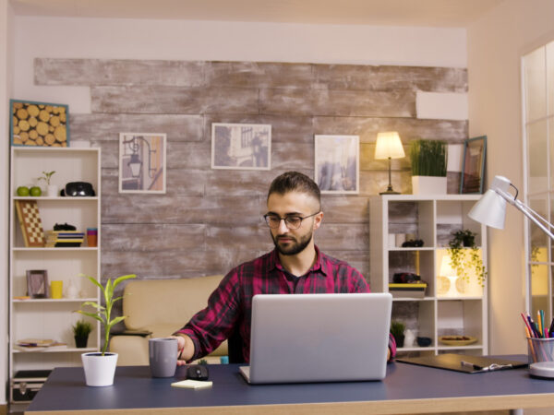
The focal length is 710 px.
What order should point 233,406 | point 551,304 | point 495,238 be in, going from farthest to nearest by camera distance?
point 495,238, point 551,304, point 233,406

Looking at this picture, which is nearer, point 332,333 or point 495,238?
point 332,333

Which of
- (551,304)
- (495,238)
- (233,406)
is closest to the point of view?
(233,406)

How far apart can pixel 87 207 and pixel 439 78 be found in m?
2.99

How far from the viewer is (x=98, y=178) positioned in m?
5.16

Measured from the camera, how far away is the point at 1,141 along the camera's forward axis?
5104mm

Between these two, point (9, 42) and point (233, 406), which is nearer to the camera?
point (233, 406)

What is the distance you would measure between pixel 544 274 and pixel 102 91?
3479 millimetres

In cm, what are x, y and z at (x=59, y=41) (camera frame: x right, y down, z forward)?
(-167, -128, 547)

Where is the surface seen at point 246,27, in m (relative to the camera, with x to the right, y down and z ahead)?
(-0.24, -1.43, 5.62)

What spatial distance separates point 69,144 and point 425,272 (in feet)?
9.57

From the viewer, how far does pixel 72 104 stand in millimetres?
5433

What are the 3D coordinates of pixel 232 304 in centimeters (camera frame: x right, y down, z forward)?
(-16, 36, 260)

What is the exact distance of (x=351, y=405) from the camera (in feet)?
5.91

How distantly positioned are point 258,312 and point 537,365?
0.89 metres

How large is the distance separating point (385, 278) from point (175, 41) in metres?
2.45

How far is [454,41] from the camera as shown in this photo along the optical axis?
582cm

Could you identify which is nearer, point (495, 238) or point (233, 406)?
point (233, 406)

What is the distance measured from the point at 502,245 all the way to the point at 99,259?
2.97 metres

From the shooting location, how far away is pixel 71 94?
5437mm

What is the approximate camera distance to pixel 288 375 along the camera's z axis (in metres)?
2.01

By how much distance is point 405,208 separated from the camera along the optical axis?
5697mm

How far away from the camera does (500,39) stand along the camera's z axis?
5.23 m
